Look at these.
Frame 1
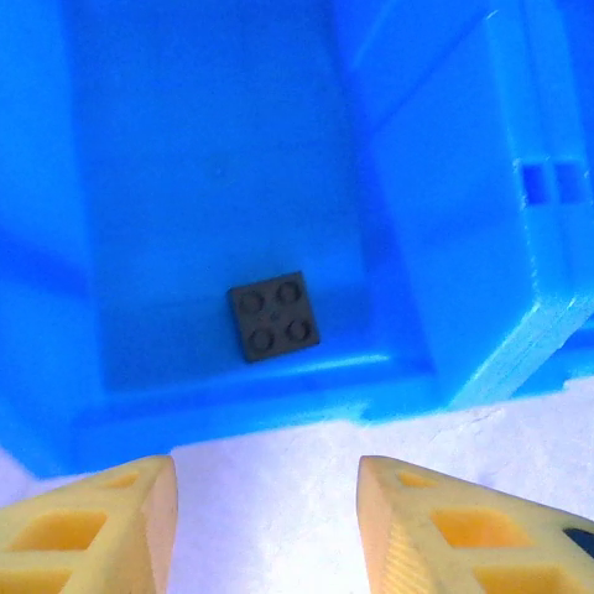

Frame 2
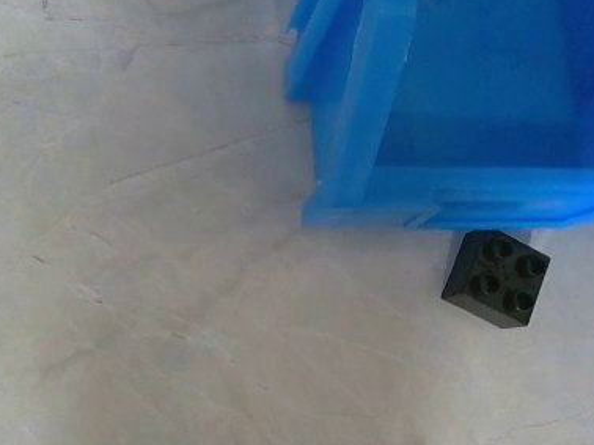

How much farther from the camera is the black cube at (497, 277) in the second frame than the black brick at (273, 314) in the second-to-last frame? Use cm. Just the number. 5
